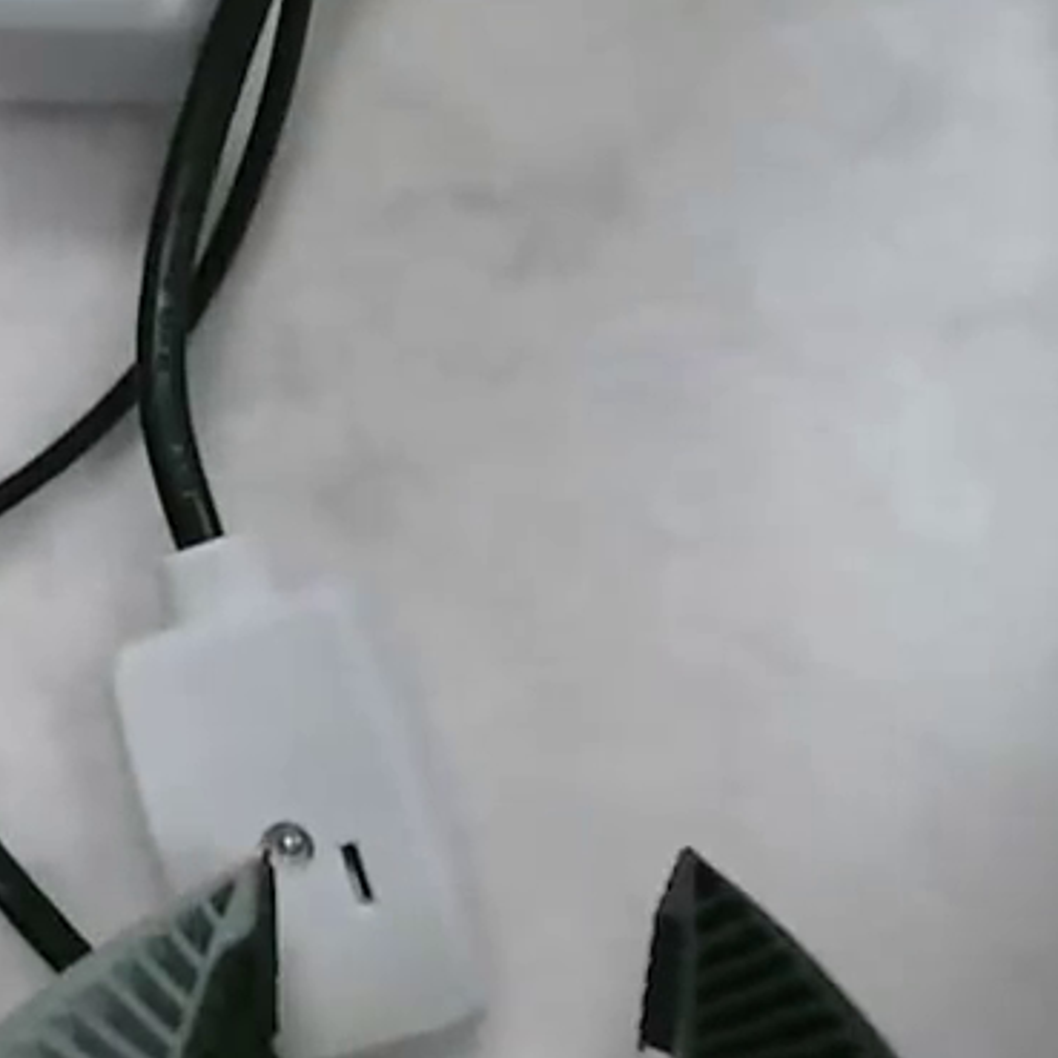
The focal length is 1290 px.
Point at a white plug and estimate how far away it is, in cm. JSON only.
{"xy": [273, 735], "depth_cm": 14.6}
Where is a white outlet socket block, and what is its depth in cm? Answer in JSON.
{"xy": [38, 38], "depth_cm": 13.2}
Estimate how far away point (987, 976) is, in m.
0.148
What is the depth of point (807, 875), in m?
0.149
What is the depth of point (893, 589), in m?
0.146
